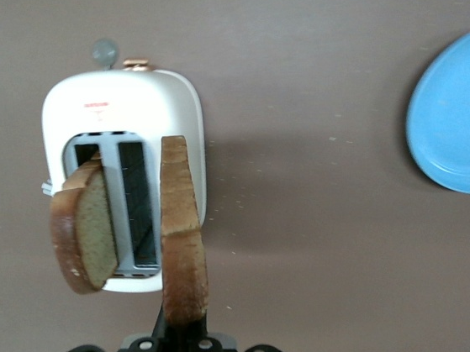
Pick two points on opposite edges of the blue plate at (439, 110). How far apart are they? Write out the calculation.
Physical size ≈ 15.2 cm
Edges: (438, 56), (438, 183)
Size in the image = 183 − 56 = 127 px
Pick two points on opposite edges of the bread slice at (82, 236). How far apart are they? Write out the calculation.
Physical size ≈ 10.1 cm
Edges: (73, 173), (91, 291)
Size in the image = √((91 − 73)² + (291 − 173)²) = 119 px
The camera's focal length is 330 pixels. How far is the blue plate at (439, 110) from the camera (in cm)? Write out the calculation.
Depth = focal length × physical size ÷ size in the image = 330 × 15.2 ÷ 127 = 39.5 cm
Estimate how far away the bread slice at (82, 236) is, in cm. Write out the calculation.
Depth = focal length × physical size ÷ size in the image = 330 × 10.1 ÷ 119 = 28.0 cm
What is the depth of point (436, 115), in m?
0.395
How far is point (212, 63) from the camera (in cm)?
41.1
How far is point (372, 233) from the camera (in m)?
0.463
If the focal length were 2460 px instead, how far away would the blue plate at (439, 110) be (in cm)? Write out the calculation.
Depth = focal length × physical size ÷ size in the image = 2460 × 15.2 ÷ 127 = 294.4 cm
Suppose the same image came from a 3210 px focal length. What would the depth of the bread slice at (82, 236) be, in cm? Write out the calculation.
Depth = focal length × physical size ÷ size in the image = 3210 × 10.1 ÷ 119 = 272.4 cm
